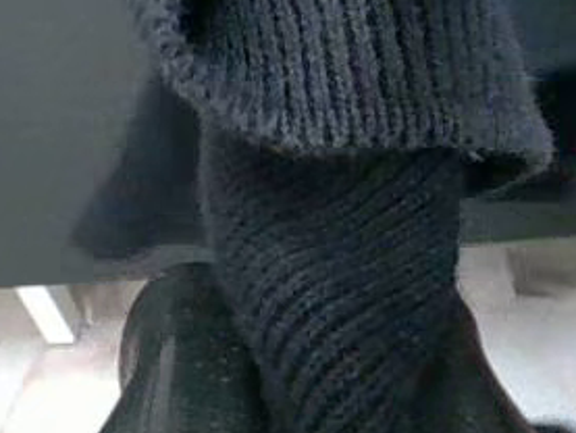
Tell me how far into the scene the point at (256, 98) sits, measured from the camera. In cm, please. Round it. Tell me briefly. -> Looks like 6cm.
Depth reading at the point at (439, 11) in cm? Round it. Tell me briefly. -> It's about 7cm away.
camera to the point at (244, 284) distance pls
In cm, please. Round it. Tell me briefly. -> Maybe 7cm.
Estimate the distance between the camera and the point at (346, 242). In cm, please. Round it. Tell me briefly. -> 7cm.
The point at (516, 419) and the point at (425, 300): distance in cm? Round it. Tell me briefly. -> I get 1cm.
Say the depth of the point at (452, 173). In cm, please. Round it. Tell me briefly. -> Close to 7cm.
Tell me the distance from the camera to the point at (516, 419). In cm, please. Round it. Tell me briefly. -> Roughly 6cm from the viewpoint.
